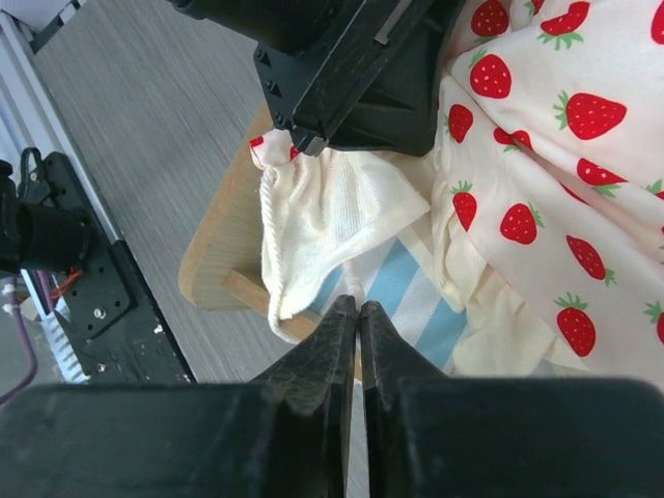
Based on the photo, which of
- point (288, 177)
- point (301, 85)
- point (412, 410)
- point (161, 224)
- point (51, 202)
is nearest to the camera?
point (412, 410)

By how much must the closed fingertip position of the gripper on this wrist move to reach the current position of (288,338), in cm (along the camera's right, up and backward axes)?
(-3.2, -3.0, -10.5)

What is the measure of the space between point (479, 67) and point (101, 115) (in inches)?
17.69

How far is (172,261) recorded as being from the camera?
1.431 feet

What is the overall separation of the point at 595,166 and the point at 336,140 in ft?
0.32

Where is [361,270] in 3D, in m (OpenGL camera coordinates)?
(0.018, -0.012, -0.260)

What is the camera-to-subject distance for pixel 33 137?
522 mm

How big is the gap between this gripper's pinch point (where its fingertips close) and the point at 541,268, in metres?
0.07

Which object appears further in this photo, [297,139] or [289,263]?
[289,263]

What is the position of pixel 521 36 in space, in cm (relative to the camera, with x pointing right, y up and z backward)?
(6.3, 7.1, -14.5)

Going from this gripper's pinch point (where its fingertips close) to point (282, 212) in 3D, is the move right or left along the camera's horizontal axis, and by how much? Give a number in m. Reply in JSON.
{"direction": "left", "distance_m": 0.033}

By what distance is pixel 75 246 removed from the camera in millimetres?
449

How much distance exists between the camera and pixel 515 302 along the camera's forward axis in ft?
0.60

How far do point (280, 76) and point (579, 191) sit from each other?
0.11m

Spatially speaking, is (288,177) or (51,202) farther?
(51,202)

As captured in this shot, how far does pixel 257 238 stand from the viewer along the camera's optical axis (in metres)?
0.27

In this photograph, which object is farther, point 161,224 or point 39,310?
point 39,310

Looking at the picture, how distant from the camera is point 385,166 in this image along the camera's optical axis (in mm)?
214

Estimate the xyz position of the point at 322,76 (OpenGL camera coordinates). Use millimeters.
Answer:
(-3, 56, -146)

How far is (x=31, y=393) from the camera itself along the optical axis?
36 millimetres

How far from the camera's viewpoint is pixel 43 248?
1.379ft

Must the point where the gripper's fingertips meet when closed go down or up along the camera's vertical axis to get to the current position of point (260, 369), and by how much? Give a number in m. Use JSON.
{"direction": "down", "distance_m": 0.084}

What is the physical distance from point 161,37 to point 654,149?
1.548 ft

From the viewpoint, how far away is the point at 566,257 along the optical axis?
149 millimetres

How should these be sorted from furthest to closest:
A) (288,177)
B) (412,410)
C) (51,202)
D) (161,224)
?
(51,202) > (161,224) > (288,177) > (412,410)

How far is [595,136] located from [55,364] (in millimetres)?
519

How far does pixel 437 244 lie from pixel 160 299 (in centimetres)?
31.4
